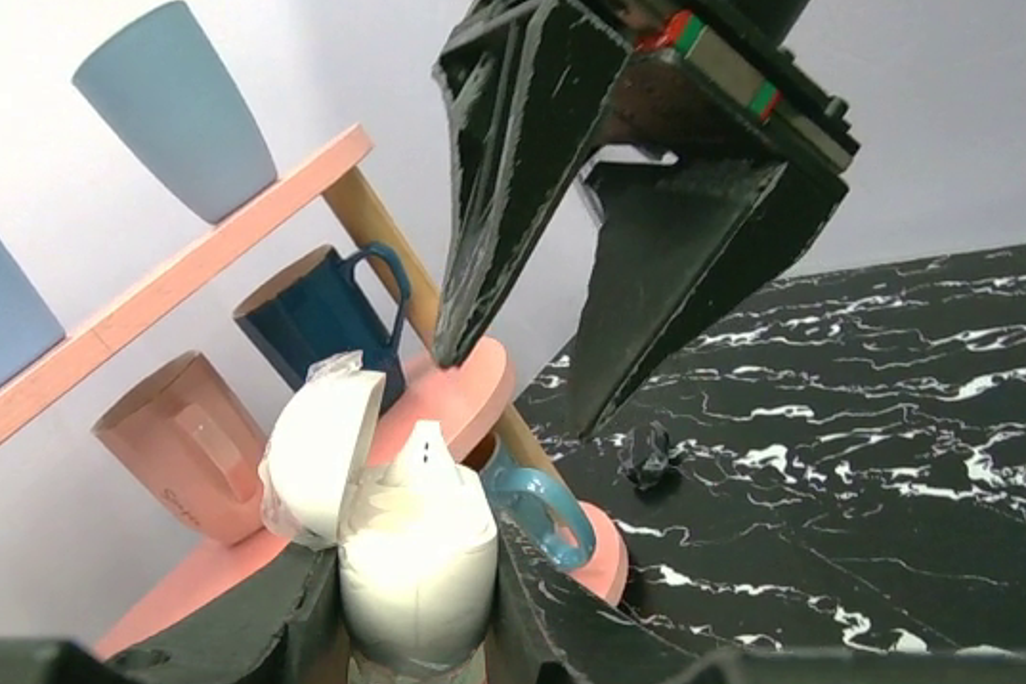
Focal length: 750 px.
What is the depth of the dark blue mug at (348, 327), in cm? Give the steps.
Actual size ≈ 10.4 cm
Edge pixels: (284, 379), (408, 280)
Size in pixels = √((408 - 284)² + (379 - 280)²) = 159 px
Depth = focal length · actual size / size in pixels = 750 · 10.4 / 159 = 49.1 cm
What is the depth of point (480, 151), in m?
0.197
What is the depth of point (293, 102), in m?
0.721
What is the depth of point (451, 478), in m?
0.130
